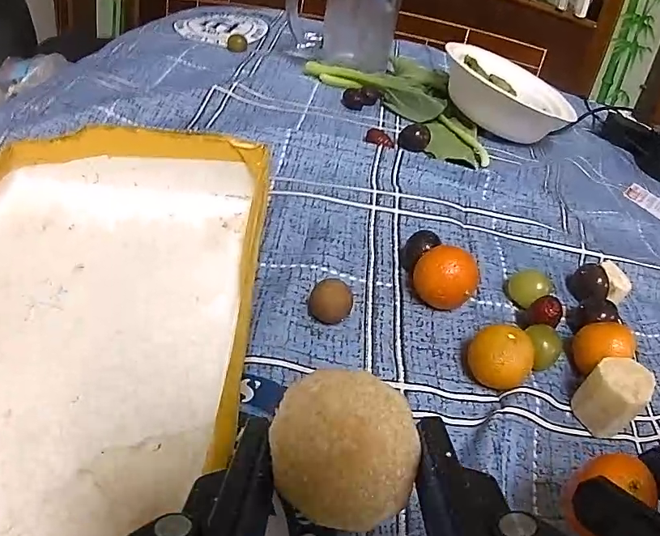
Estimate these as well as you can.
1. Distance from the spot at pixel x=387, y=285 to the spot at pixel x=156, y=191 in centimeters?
15.5 cm
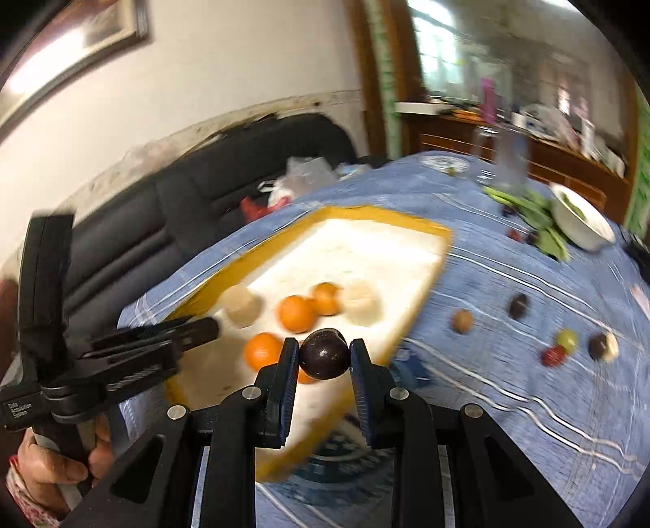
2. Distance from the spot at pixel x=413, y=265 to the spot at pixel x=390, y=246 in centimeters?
4.5 cm
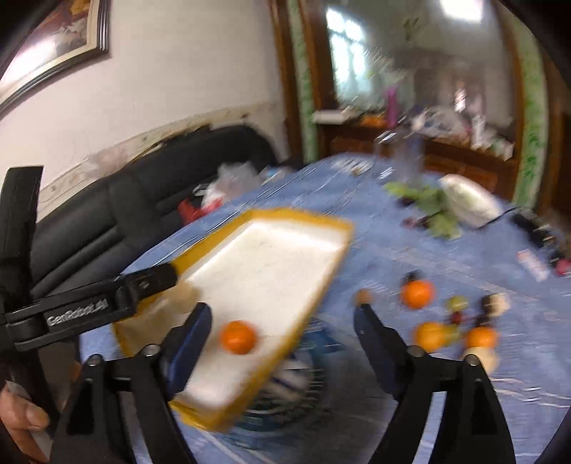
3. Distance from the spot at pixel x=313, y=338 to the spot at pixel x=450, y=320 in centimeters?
16.1 cm
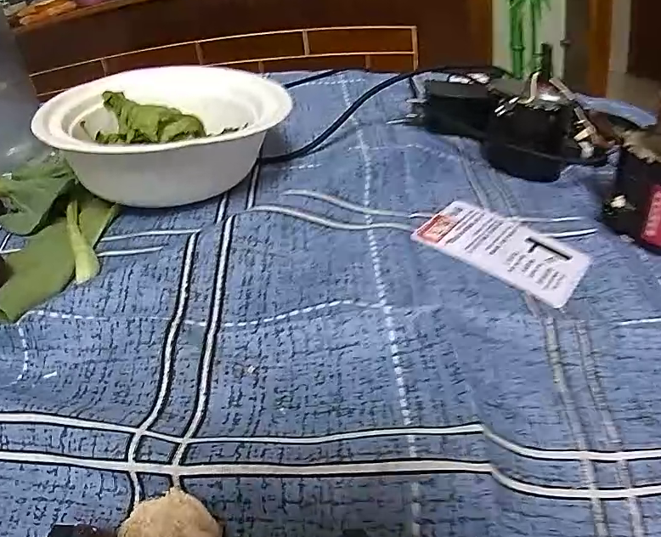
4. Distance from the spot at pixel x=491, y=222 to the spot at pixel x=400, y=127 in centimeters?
13.1 cm
